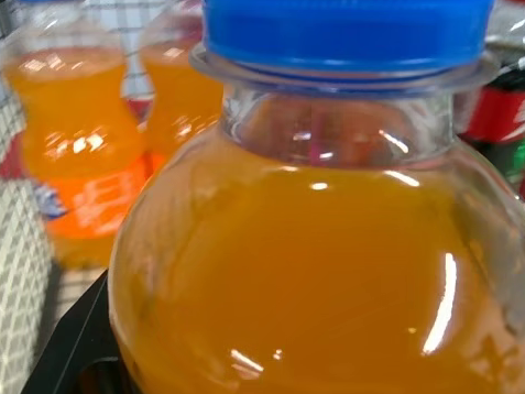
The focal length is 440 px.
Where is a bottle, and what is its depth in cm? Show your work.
Position in the image: (64, 65)
Edges: (27, 120), (121, 99)
Span in the image = √((121 − 27)² + (120 − 99)²) = 96 px
True span ≈ 4.6 cm
Depth = focal length × true span ÷ span in the image = 440 × 4.6 ÷ 96 = 21.1 cm
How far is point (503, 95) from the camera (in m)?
0.248
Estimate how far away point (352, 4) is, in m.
0.051
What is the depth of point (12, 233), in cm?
28.8
